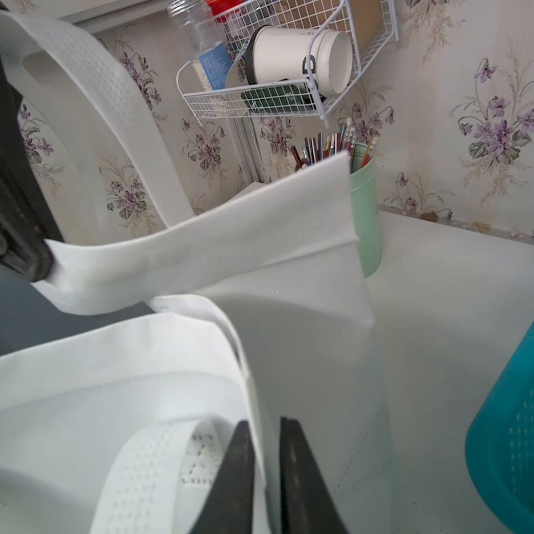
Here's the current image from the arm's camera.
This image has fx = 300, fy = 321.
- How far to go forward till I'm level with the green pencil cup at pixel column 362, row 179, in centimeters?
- 29.6 centimeters
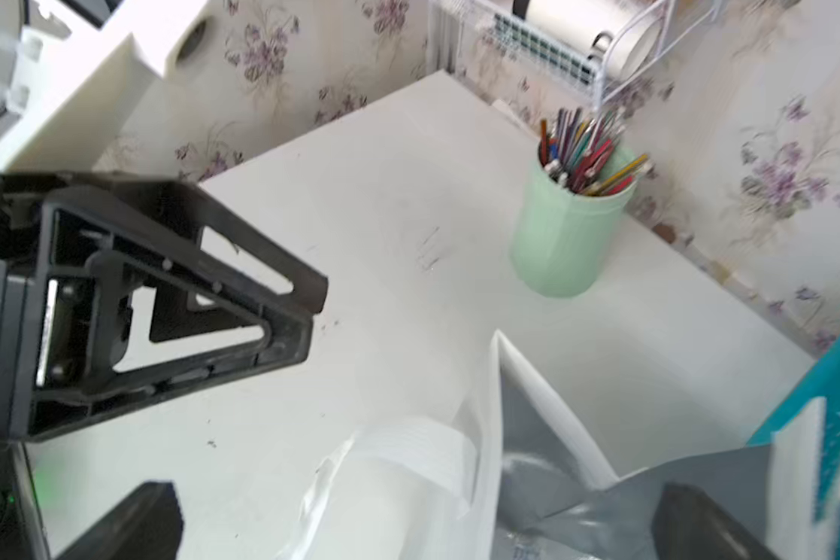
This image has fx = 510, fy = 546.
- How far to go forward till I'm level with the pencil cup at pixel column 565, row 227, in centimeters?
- 39.4 centimeters
